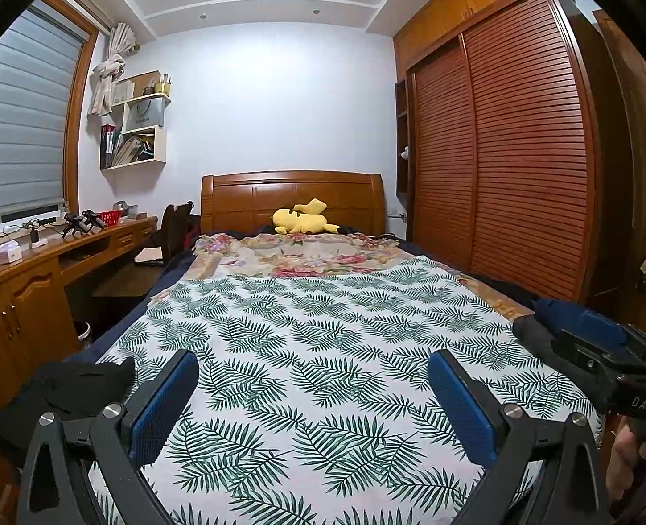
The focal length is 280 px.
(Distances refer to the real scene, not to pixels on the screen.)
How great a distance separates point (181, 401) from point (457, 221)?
150.1 centimetres

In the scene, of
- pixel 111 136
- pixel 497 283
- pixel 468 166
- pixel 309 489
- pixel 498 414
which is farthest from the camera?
pixel 111 136

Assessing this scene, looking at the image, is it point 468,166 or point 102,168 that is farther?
point 102,168

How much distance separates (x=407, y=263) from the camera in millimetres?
1219

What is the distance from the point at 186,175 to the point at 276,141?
74.2cm

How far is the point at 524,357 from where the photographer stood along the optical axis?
1.684ft

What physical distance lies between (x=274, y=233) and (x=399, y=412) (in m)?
1.512

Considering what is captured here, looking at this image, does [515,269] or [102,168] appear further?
[102,168]

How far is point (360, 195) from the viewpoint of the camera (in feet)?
6.832

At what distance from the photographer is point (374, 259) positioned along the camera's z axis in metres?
1.430

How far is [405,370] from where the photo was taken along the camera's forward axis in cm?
53.1

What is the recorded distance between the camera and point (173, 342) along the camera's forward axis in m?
0.604

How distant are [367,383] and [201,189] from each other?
1865 mm

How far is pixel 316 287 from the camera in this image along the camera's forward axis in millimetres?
1039

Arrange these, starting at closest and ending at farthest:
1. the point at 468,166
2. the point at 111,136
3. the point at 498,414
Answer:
the point at 498,414, the point at 468,166, the point at 111,136

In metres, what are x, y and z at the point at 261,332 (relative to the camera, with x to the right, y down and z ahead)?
(-0.161, 0.183, 0.690)

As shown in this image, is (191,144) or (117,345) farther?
(191,144)

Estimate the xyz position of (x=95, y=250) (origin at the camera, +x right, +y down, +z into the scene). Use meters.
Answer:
(-1.222, -0.085, 1.109)

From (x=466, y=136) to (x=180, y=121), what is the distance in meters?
1.972

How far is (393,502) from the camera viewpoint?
0.766ft

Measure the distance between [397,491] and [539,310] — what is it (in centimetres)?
54.5

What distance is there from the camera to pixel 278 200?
1951 millimetres

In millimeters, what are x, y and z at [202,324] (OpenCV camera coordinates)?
(-341, 173, 716)
